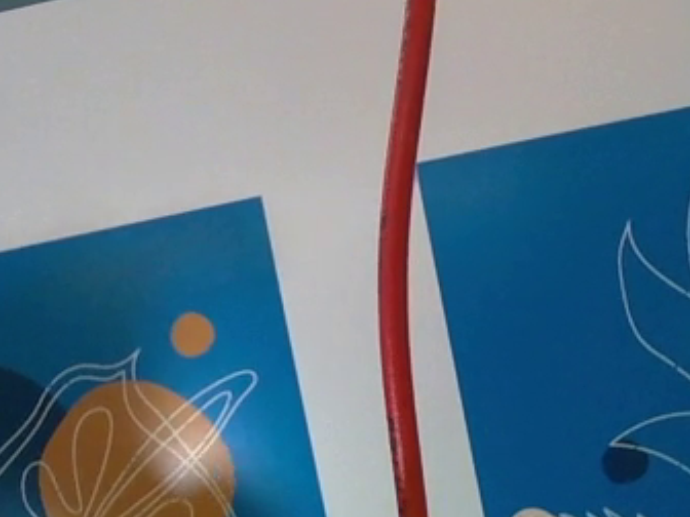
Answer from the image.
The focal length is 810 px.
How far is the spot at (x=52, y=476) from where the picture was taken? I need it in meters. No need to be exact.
0.66 meters
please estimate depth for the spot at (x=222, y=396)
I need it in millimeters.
648 millimeters
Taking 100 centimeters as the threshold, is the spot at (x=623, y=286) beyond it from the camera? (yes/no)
No
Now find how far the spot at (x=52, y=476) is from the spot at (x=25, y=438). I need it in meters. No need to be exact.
0.04 meters
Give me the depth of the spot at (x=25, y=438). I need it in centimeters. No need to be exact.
67 centimeters
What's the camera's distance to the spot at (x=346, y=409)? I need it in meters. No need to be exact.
0.63 meters
